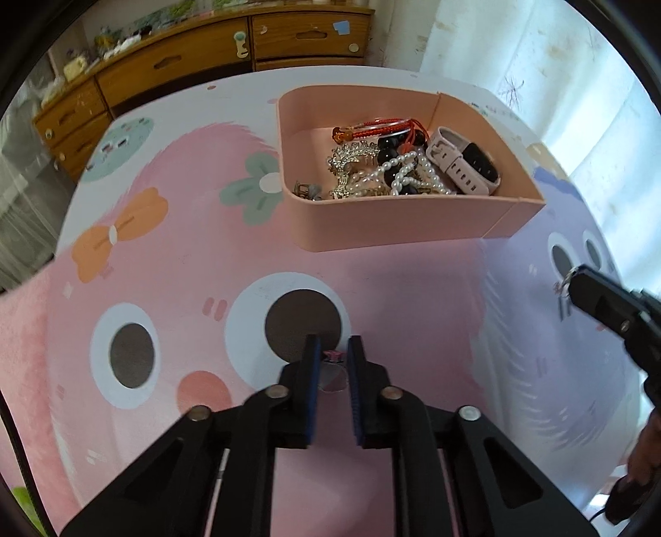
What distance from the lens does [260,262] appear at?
0.477ft

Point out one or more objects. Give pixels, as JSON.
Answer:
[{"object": "small pink-topped ring", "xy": [333, 354]}]

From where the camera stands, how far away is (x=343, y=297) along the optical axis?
5.55 inches

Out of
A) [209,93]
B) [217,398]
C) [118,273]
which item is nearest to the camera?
[217,398]

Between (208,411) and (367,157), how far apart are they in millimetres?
169

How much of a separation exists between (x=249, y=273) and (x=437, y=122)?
0.220m

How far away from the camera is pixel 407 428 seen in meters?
0.060

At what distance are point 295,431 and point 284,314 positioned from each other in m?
0.075

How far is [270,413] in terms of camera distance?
0.069 m

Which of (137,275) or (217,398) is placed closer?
(217,398)

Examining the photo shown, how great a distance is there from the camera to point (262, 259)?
146 millimetres

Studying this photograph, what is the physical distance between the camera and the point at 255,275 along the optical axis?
14.2 centimetres

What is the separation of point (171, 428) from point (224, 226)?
12.7 cm

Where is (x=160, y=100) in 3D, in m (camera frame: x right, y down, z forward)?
(-0.235, -0.250, 0.227)

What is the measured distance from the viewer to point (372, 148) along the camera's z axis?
0.512ft

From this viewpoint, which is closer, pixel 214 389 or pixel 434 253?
pixel 214 389

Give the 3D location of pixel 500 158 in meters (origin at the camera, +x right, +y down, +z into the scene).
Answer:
(0.140, -0.100, 0.156)

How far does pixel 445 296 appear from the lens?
14.5 centimetres
